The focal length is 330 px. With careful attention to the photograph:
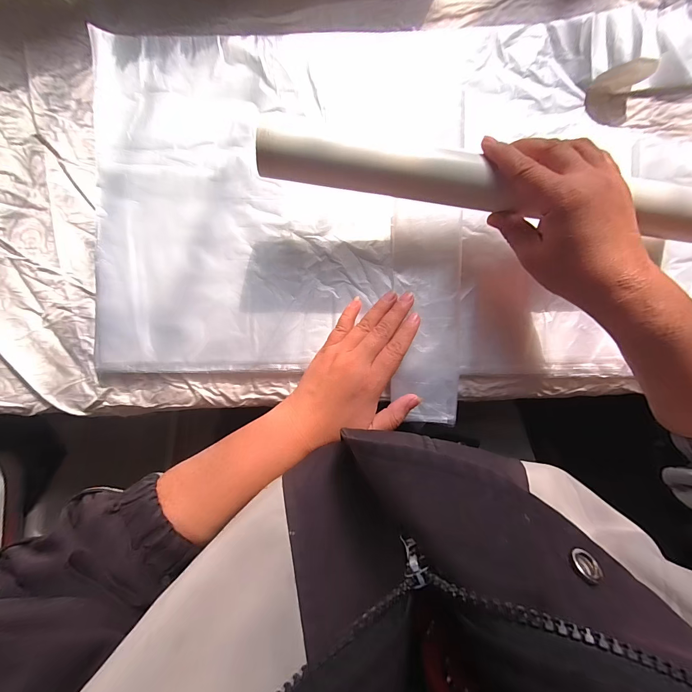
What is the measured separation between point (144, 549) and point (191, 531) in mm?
29

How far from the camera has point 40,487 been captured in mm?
463

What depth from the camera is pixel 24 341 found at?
1.022 feet

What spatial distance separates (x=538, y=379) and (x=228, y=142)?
368 mm

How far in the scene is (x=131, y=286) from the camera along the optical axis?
1.000ft

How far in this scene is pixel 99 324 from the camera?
306 mm

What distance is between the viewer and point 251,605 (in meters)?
0.15

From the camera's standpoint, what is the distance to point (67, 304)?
305 mm

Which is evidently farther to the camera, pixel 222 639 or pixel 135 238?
pixel 135 238

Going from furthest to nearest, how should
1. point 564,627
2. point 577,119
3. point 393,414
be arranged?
point 577,119 > point 393,414 > point 564,627

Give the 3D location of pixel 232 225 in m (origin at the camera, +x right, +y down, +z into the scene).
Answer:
(-0.107, -0.114, 0.307)

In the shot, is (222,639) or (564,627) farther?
(222,639)

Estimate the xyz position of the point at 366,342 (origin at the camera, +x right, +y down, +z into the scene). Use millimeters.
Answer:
(17, -3, 275)

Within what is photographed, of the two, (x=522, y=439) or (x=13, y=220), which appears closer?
(x=13, y=220)

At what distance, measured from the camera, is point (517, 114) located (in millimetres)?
302

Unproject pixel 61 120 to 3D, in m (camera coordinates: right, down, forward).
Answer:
(-0.270, -0.214, 0.309)

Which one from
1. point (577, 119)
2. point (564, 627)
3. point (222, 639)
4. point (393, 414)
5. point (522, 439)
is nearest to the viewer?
point (564, 627)

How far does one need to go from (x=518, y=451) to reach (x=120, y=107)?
22.18 inches

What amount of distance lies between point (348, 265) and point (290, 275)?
0.06 meters

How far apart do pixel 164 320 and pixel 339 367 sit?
6.83 inches

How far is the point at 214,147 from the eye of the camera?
1.010 feet

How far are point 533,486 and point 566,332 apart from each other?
15.8 centimetres

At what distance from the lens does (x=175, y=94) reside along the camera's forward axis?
30.8 cm
